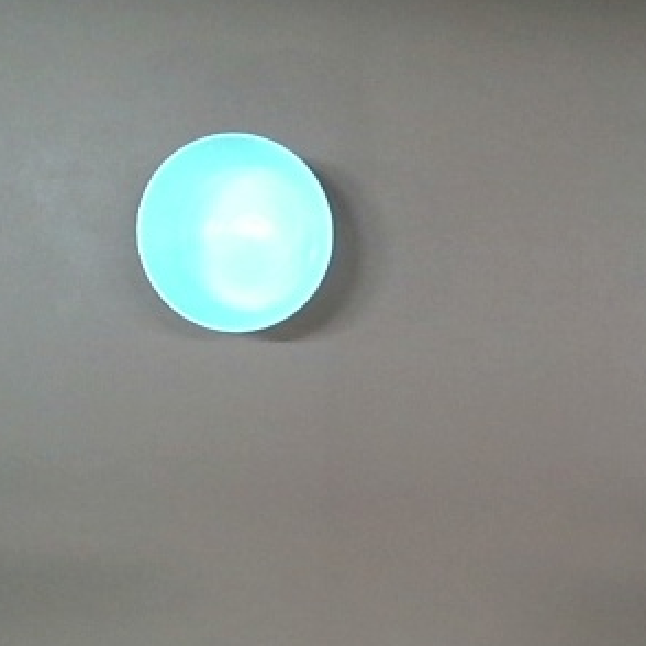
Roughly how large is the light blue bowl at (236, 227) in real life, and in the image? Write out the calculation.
Physical span ~ 12.0 cm
Edge pixels: (235, 135), (235, 330)
Apparent span = 330 - 135 = 195 px
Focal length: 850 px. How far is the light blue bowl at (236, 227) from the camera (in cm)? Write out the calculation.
Distance = focal length * physical span / apparent span = 850 * 12.0 / 195 = 52.3 cm
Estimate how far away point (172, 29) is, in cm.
54.8
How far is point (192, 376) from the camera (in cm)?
56.9
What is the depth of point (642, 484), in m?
0.57
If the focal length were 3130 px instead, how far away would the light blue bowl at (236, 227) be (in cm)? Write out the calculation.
Distance = focal length * physical span / apparent span = 3130 * 12.0 / 195 = 192.6 cm
